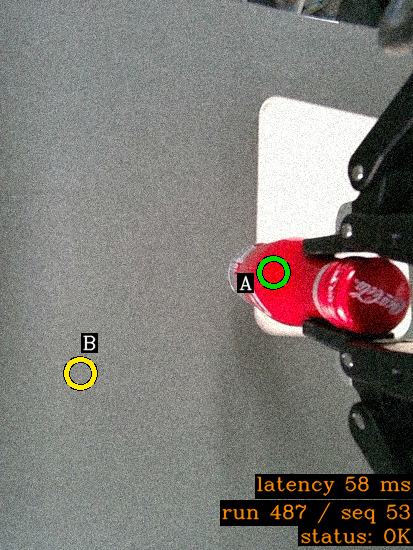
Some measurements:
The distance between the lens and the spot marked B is 0.41 metres.
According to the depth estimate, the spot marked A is 0.17 metres from the camera.
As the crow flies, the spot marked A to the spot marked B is 0.33 metres.
